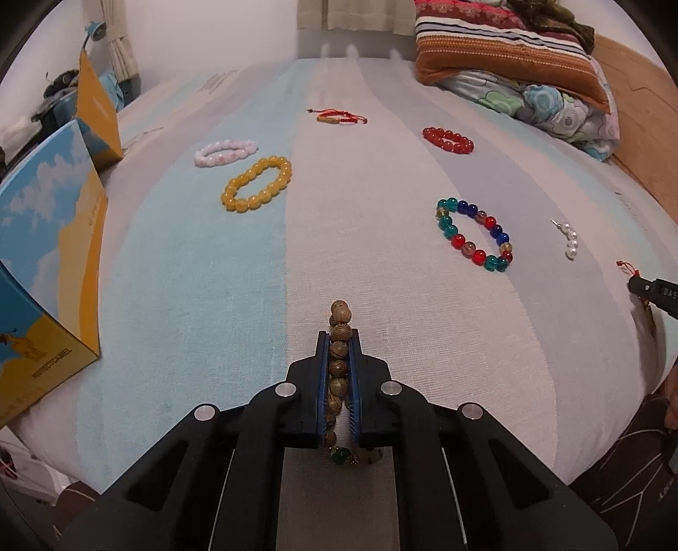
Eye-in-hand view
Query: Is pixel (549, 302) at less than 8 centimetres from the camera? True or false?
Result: false
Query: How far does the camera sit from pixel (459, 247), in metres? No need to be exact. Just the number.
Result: 0.16
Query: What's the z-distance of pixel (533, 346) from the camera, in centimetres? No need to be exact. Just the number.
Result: 12
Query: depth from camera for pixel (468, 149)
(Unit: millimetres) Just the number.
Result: 275
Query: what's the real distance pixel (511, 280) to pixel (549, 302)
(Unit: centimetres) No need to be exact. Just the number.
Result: 4
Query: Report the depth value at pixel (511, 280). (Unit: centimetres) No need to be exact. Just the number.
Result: 15
